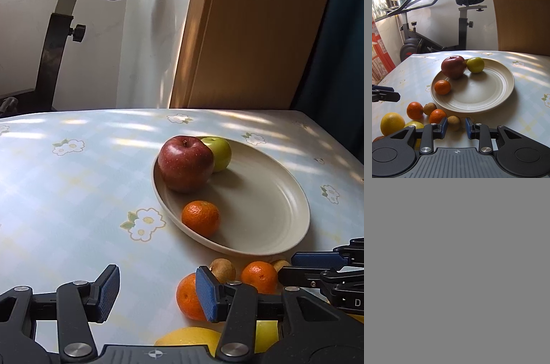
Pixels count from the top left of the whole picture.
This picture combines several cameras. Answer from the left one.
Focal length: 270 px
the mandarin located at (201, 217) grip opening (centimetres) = 4.0
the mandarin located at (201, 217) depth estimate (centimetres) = 25.1
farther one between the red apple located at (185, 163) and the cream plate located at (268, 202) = cream plate
